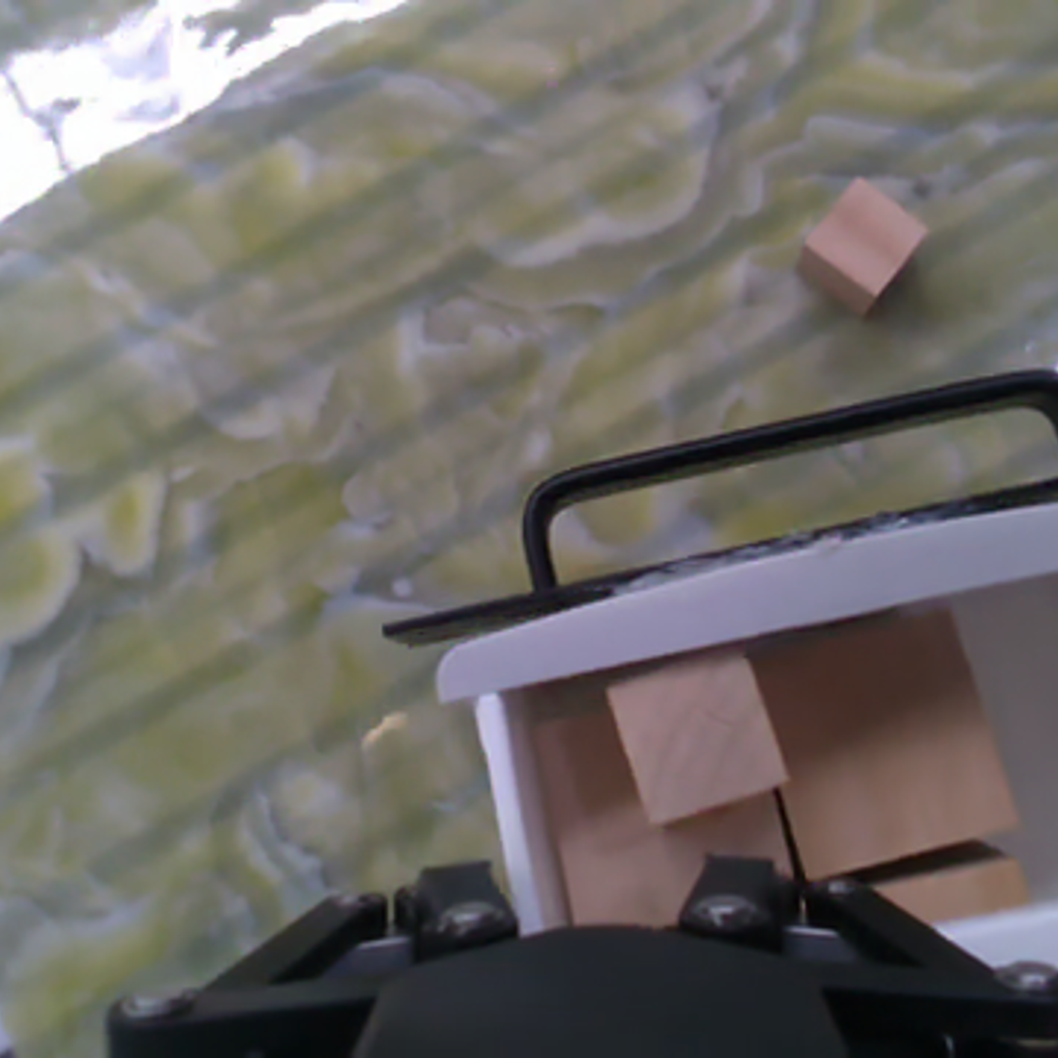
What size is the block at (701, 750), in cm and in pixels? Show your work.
Real size ~ 3.3 cm
Edges: (673, 663), (719, 805)
Size in pixels = sqrt((719 - 673)**2 + (805 - 663)**2) = 149 px
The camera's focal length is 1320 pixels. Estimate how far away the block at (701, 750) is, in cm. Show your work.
Distance from the camera = focal length * real size / size in pixels = 1320 * 3.3 / 149 = 29.2 cm
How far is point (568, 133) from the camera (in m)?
0.480
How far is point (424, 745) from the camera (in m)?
0.457
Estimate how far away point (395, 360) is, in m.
0.472
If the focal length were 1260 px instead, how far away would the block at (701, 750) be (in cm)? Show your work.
Distance from the camera = focal length * real size / size in pixels = 1260 * 3.3 / 149 = 27.9 cm
